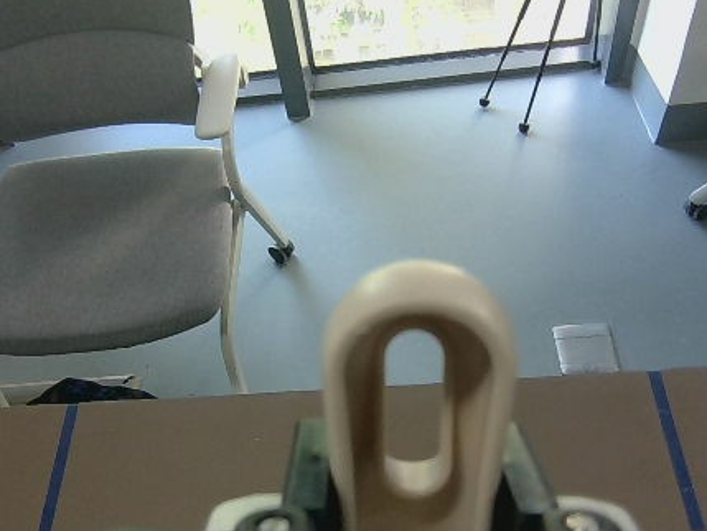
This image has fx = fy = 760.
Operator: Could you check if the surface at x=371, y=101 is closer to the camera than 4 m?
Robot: Yes.
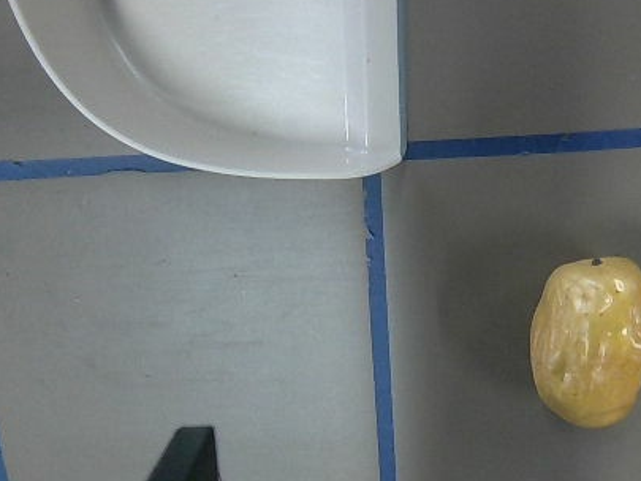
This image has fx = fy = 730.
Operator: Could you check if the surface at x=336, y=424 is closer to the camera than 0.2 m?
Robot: No.
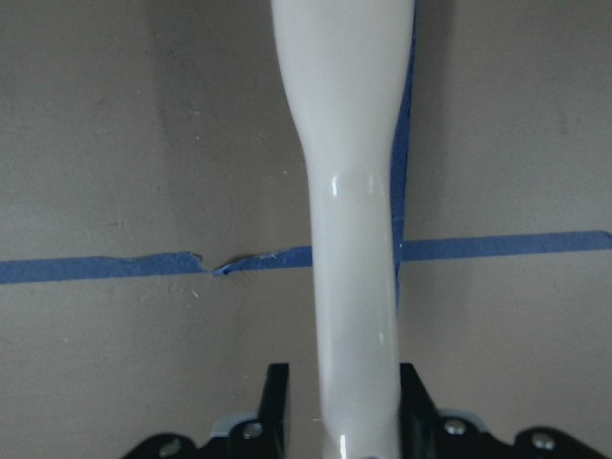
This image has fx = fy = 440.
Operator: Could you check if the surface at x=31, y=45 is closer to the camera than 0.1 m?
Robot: No.
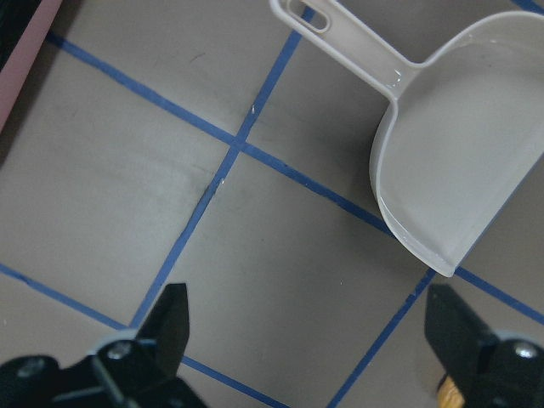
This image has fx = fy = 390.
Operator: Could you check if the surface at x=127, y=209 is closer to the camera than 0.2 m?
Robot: No.
